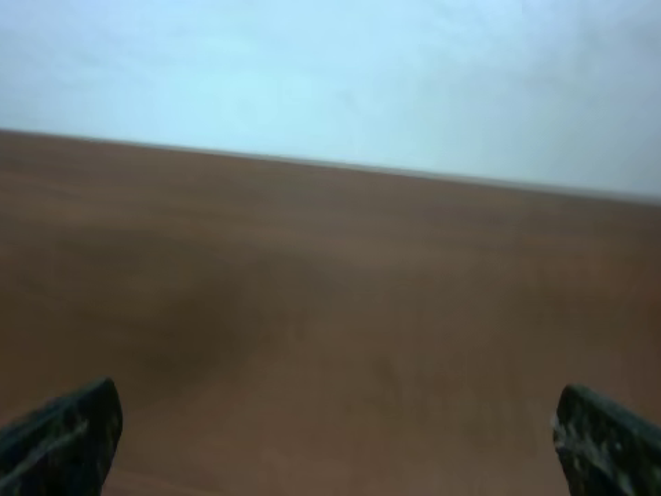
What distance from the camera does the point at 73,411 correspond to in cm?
7.8

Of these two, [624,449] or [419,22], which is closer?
[624,449]

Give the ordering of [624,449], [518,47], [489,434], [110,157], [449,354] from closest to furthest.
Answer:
[624,449]
[489,434]
[449,354]
[518,47]
[110,157]

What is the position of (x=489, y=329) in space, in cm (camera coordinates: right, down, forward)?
(14.9, 7.6, 41.3)

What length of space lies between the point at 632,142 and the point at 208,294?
0.480 meters

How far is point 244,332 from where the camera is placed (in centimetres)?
41.9

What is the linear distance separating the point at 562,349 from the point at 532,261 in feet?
0.333

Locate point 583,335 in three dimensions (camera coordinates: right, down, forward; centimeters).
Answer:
(23.4, 8.1, 40.6)

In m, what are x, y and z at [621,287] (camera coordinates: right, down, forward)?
(0.292, 0.039, 0.438)

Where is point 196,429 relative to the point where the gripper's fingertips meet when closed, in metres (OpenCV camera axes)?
(-0.111, 0.112, 0.269)

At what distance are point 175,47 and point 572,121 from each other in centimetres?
43.9

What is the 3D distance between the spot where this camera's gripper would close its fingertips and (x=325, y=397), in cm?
29.8

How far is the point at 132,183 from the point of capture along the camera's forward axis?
0.555m

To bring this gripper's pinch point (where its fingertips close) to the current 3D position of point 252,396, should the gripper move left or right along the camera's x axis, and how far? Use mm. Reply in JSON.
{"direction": "left", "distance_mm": 68}

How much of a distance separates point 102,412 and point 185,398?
1.042 ft

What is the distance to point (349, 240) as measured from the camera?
0.488 metres

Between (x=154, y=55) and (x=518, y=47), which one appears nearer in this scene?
(x=518, y=47)

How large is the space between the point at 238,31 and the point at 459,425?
43.3 centimetres

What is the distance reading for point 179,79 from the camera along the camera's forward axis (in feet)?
1.713

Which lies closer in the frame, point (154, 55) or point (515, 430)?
point (515, 430)

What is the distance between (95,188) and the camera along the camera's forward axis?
553 mm

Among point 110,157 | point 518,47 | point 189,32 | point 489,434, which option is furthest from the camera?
point 110,157

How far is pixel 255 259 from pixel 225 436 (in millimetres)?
180

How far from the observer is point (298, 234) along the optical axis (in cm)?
49.4

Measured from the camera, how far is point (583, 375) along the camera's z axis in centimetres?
38.2

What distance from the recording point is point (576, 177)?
52.4 cm

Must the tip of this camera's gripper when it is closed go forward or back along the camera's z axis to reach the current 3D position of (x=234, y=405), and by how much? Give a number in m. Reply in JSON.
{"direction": "forward", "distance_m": 0.280}
